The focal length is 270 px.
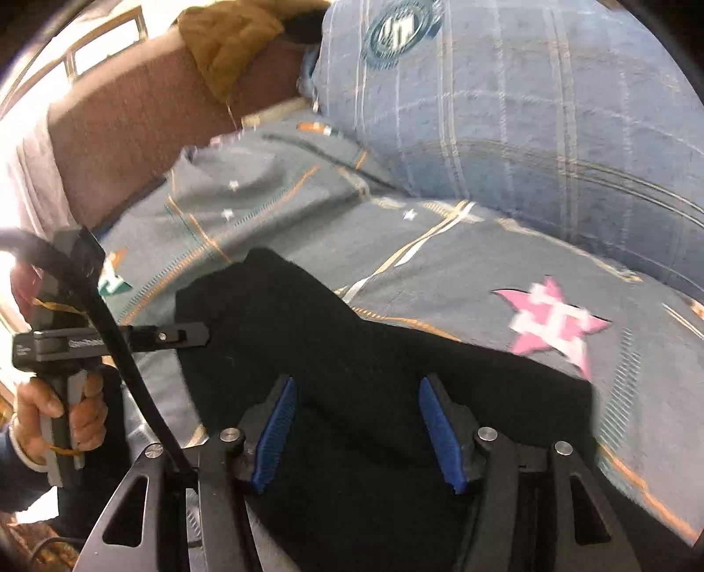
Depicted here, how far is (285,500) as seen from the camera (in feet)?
0.344

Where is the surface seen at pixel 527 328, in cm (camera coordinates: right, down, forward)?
(11.7, 1.2, 15.5)

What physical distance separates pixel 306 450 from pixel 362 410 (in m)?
0.036

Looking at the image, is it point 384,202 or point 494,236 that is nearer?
point 494,236

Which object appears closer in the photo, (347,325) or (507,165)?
(347,325)

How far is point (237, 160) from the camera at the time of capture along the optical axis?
31.9cm

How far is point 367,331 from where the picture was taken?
161 millimetres

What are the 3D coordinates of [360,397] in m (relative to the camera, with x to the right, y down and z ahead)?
(0.004, 0.044, 0.135)

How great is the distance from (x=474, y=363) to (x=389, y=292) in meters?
0.096

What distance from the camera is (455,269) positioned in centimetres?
21.9

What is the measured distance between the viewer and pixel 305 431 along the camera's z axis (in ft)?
0.430

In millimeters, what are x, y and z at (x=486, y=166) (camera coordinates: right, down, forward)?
(159, -172, 261)

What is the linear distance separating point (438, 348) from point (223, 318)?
0.154m

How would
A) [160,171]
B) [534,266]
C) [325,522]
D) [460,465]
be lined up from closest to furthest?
[460,465] → [325,522] → [534,266] → [160,171]

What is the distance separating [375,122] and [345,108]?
7.6cm

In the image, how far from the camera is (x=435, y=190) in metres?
0.336

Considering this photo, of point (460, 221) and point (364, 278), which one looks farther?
point (460, 221)

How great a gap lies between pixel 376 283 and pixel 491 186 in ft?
0.655

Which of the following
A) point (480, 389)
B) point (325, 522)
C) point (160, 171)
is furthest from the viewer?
point (160, 171)

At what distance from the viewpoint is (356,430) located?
0.127 m

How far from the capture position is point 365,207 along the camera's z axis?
1.173 ft

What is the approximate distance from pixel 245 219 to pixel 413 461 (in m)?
0.306

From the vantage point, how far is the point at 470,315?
17.7 cm
